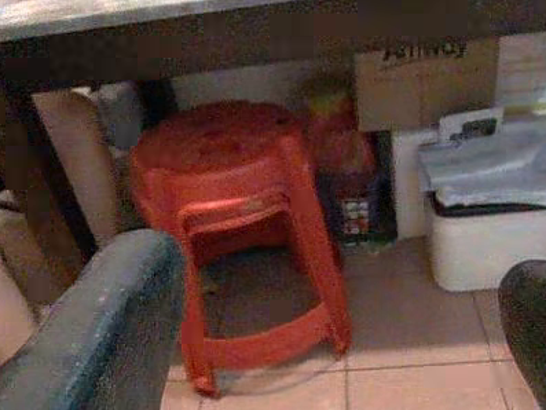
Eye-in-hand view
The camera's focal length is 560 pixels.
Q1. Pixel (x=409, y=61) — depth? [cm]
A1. 116.7

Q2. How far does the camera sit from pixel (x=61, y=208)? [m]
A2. 0.938

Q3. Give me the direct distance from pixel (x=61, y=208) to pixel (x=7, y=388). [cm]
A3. 93.0

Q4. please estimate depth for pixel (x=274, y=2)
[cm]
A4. 67.3

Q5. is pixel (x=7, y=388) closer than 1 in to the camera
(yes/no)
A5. no

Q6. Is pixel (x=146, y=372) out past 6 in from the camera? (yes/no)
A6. no

